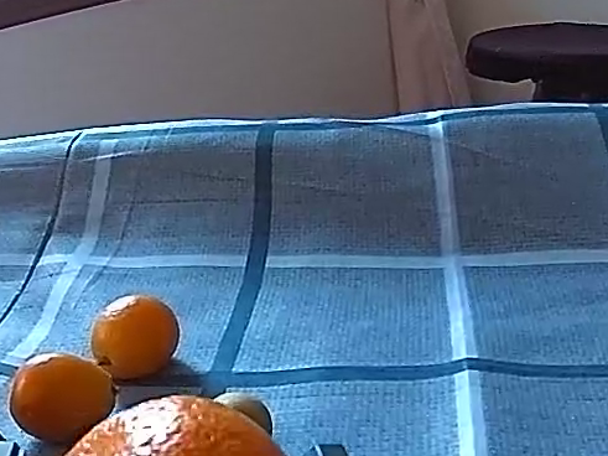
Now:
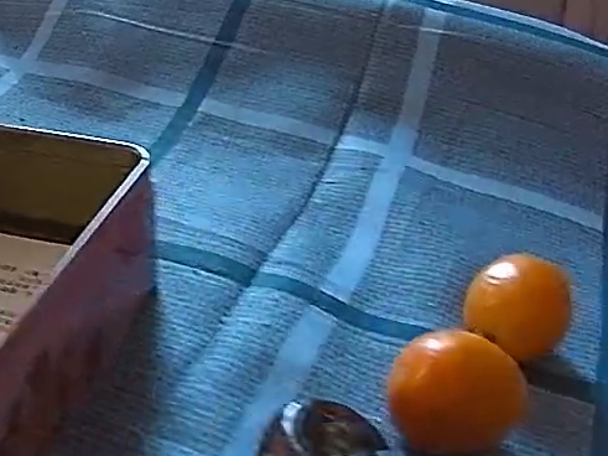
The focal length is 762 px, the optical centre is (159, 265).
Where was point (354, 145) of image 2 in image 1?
[49, 260]
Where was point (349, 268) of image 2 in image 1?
[29, 344]
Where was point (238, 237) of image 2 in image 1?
out of view
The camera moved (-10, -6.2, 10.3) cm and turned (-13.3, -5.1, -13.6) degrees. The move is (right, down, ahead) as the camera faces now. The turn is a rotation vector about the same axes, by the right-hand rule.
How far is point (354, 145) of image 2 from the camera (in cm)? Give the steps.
Same point in image 1: (49, 260)
Lens distortion: too large to triangulate
Estimated depth ≈ 33.8 cm
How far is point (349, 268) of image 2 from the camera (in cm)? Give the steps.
Same point in image 1: (29, 344)
Lens distortion: small
With the camera's turn undone = (29, 344) rotated by (13.3, 5.1, 13.6) degrees = (103, 143)
Disparity in x = 103 - 349 = -246 px
Pixels from centre = 103 - 159 = -56 px
Depth = (focal length × move right - pixels from centre × move ahead) / disparity = (762 × (-10) - (-56) × 10.3) / (-246) = (-7620 - (-576.8)) / (-246) = -7043.2 / (-246) = 28.6 cm
